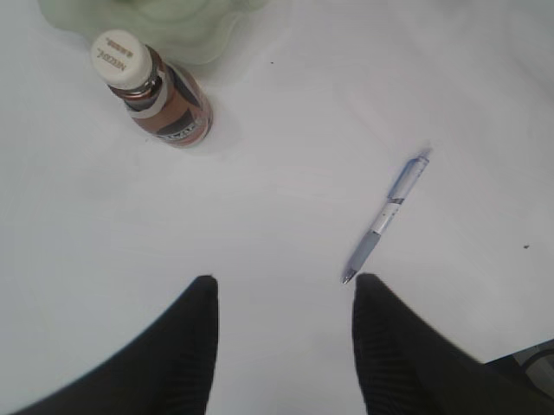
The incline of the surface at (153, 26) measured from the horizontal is 5 deg.
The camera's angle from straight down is 2 deg.
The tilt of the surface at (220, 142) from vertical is 90 deg.
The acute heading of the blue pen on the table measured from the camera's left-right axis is 57 deg.
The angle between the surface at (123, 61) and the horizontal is 8 deg.
